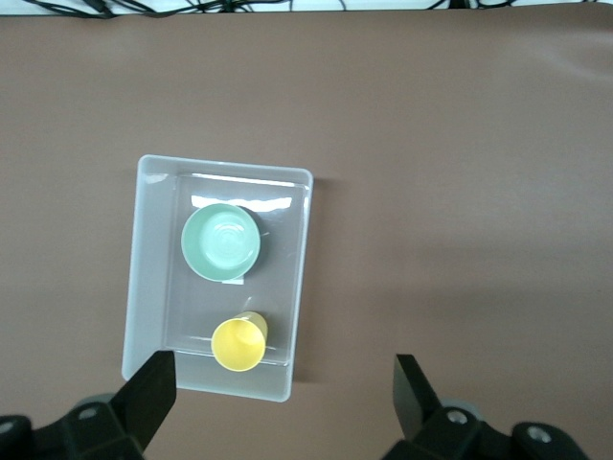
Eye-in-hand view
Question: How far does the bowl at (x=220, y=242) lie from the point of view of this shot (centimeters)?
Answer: It's roughly 61.3 cm from the lens.

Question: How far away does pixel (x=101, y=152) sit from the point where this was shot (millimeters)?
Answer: That's 618 mm.

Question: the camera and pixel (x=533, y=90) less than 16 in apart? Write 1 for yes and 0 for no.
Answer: 0

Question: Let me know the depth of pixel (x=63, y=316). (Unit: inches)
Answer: Approximately 24.8 in.

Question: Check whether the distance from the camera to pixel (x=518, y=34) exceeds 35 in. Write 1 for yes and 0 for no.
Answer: 0

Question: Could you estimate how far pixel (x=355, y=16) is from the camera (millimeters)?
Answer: 589 mm or so.

